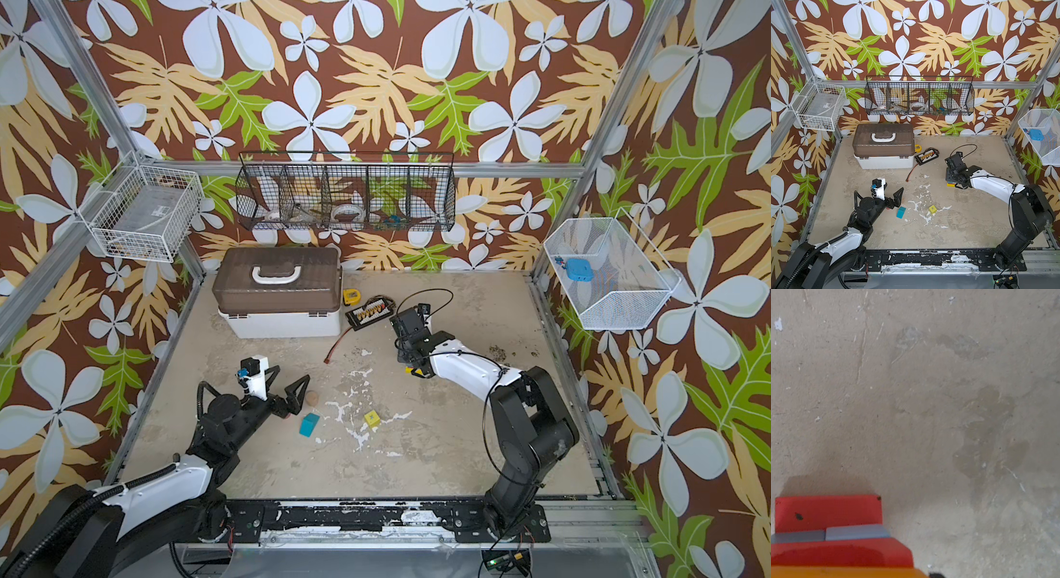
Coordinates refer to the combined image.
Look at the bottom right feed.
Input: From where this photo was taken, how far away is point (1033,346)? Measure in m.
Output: ~0.225 m.
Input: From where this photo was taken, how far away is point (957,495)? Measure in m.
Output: ~0.194 m.
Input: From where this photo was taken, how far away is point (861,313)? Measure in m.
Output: ~0.195 m.
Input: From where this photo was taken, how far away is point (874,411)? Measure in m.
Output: ~0.187 m.
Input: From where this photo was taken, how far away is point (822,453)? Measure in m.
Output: ~0.174 m.
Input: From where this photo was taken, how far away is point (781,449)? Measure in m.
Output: ~0.167 m.
